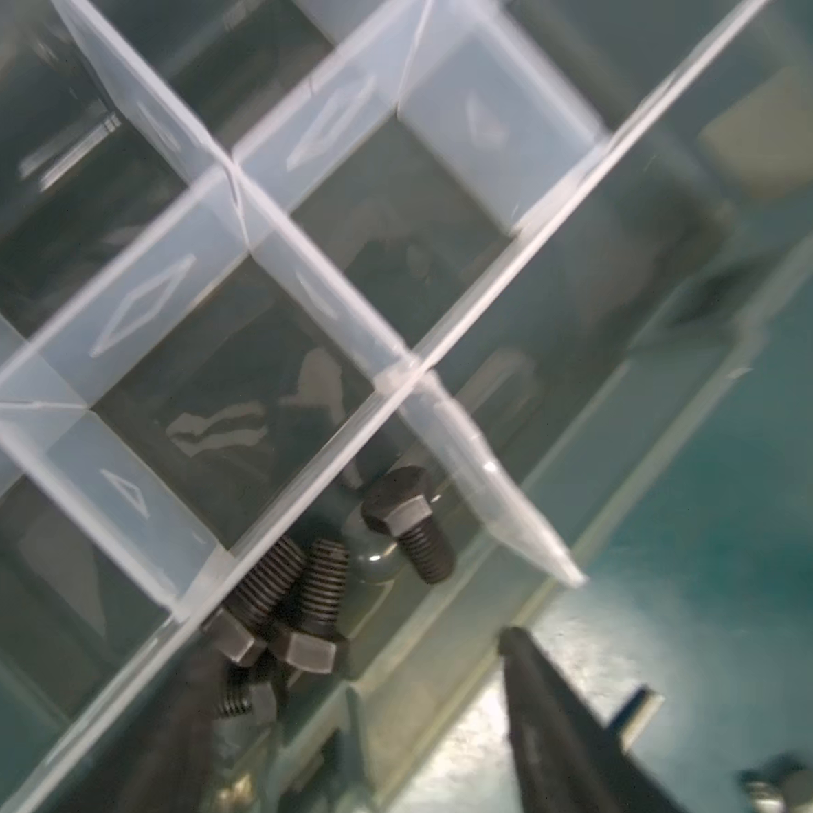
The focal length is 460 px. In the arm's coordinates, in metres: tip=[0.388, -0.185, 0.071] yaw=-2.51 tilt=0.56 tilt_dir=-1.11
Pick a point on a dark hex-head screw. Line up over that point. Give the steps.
Dark hex-head screw: pixel (396, 505)
Where the gripper would land: (339, 590)
Error right in the image ≈ 0.015 m
Error up in the image ≈ 0.026 m
Image right, in the arm's axes = (cos(yaw), sin(yaw)) = (cos(-2.51), sin(-2.51)) = (-0.807, -0.590)
Image up, in the arm's axes = (-sin(yaw), cos(yaw)) = (0.590, -0.807)
Move = error right * image right + error up * image up = 0.015 * (-0.807, -0.590) + 0.026 * (0.590, -0.807) = (0.003, -0.030) m
Target = tip + move = (0.388, -0.185) + (0.003, -0.030) = (0.391, -0.215) m
Length of the move = sqrt(0.003^2 + (-0.030)^2) = 0.030 m
Already lined up (within 0.02 m)? 0.030 >= 0.02, so no
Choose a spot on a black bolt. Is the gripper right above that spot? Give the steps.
Black bolt: pixel (273, 576)
Where the gripper would land: (339, 590)
Error right in the image ≈ -0.021 m
Error up in the image ≈ 0.005 m
Image right, in the arm's axes = (cos(yaw), sin(yaw)) = (cos(-2.51), sin(-2.51)) = (-0.807, -0.590)
Image up, in the arm's axes = (-sin(yaw), cos(yaw)) = (0.590, -0.807)
Move = error right * image right + error up * image up = -0.021 * (-0.807, -0.590) + 0.005 * (0.590, -0.807) = (0.020, 0.008) m
Target = tip + move = (0.388, -0.185) + (0.020, 0.008) = (0.408, -0.177) m
Length of the move = sqrt(0.020^2 + 0.008^2) = 0.022 m
Lined up (within 0.02 m)? 0.022 >= 0.02, so no
